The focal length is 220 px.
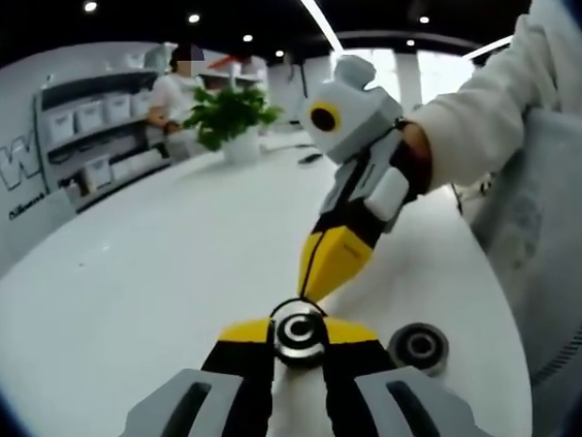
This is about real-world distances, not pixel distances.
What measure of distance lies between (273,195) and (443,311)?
1.105 ft

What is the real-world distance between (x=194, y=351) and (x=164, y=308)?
66 mm

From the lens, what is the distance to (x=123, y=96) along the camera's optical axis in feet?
4.503

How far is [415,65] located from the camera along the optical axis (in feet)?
11.228

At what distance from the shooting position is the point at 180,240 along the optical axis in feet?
0.974

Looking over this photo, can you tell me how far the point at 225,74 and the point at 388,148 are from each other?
11.707 ft

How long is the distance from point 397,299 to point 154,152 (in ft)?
8.978

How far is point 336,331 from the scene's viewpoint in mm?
92

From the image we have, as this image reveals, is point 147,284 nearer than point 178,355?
No

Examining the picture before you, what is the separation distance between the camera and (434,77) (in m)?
3.351

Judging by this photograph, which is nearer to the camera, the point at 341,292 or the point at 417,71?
the point at 341,292

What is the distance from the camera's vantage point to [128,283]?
211 millimetres

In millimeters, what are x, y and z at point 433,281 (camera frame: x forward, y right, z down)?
(165, 131, 58)

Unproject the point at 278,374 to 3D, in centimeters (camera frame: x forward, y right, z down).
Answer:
(11.7, -0.9, 10.2)

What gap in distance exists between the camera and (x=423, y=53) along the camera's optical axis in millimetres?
3178

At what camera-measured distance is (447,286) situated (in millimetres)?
155

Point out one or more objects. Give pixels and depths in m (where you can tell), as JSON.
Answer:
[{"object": "thin black rubber ring", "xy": [299, 303]}, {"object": "small metal wheel", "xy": [299, 341], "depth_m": 0.120}, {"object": "green plant", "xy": [229, 114], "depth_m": 0.647}]
